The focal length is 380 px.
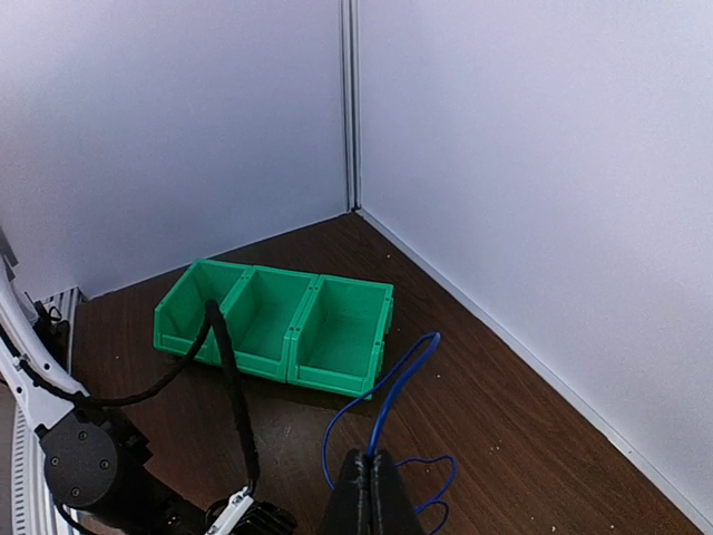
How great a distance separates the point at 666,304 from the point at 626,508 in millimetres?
274

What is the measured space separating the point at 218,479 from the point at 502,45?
0.694 meters

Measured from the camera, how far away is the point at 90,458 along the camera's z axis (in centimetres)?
16.5

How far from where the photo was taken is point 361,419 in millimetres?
488

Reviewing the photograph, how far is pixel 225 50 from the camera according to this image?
63.0 centimetres

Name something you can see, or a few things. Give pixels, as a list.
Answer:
- blue cable (406, 376)

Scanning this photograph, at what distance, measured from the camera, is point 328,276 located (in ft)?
1.983

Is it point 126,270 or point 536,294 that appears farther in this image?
point 126,270

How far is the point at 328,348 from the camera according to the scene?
0.586 metres

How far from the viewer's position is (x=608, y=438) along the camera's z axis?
1.407 ft

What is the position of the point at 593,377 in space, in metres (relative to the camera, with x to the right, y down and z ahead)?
(0.341, 0.165, 0.471)

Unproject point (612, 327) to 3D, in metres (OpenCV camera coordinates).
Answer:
(0.335, 0.083, 0.426)

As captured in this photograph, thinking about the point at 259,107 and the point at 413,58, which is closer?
the point at 413,58

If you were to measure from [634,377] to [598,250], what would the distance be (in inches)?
7.24

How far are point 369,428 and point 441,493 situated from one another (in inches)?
5.18

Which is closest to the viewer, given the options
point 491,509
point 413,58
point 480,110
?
point 491,509

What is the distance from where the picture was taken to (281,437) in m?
0.464

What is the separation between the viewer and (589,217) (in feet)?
1.375
